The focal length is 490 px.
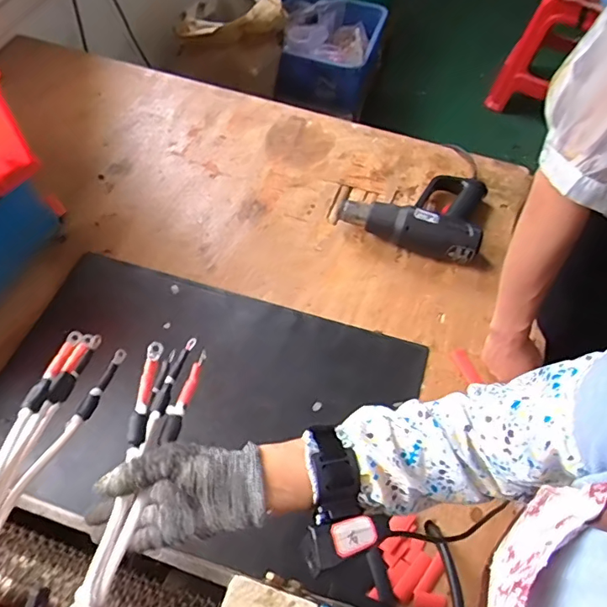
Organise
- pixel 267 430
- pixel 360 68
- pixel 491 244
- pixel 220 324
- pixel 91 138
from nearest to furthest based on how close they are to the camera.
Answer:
pixel 267 430
pixel 220 324
pixel 491 244
pixel 91 138
pixel 360 68

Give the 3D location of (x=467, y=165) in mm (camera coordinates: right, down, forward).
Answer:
(317, -268, 956)

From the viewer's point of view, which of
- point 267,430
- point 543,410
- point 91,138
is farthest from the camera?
point 91,138

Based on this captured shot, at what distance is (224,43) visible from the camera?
154.0 centimetres

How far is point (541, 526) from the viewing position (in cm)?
28.8

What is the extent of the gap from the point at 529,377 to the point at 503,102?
2482mm

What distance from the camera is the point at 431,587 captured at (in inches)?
22.74

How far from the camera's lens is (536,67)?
2.228 metres

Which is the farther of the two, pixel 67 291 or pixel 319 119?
pixel 319 119

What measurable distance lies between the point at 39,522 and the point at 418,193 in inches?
30.23

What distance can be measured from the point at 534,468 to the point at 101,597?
0.323m

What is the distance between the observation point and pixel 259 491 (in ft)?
1.242

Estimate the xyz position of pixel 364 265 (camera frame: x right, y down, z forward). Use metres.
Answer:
(0.103, -0.064, 0.832)

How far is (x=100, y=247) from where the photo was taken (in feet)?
2.748

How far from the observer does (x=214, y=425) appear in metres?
0.675

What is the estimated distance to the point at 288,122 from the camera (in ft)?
3.376

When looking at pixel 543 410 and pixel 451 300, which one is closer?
pixel 543 410

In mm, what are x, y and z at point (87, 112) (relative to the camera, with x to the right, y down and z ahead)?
(-435, -386, 995)

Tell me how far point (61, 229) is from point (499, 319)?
0.707m

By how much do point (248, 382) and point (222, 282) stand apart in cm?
17.9

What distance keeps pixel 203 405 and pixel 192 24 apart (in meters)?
1.320

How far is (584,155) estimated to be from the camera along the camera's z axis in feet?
1.512

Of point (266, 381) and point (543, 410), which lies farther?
point (266, 381)
